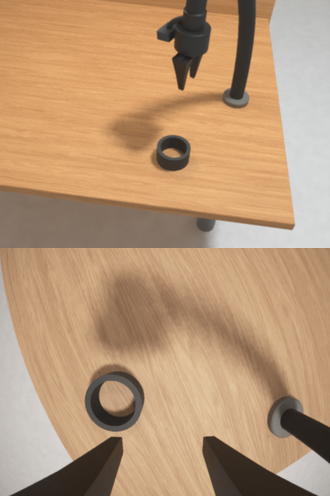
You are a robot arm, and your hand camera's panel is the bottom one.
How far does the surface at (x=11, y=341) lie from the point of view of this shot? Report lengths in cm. About 111.2 cm.
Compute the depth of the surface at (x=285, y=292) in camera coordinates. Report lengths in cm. Close to 32.7 cm.
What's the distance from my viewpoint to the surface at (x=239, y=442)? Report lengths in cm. 35.8 cm or so.
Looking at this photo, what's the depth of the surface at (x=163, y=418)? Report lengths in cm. Its depth is about 34.9 cm.
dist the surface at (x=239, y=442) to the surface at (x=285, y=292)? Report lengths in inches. About 13.0 in apart.
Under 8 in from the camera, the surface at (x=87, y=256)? No
